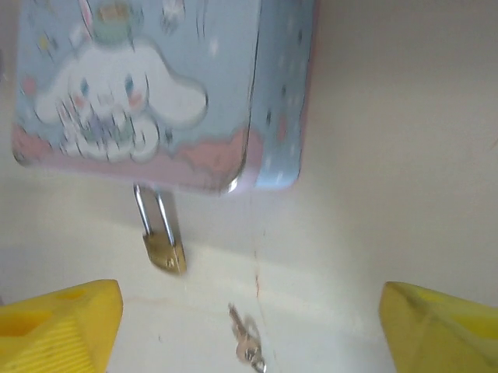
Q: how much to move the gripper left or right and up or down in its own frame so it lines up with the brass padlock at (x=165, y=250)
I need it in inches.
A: You'd move 2.3 inches left and 2.3 inches down.
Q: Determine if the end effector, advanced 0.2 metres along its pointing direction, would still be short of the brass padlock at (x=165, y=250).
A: no
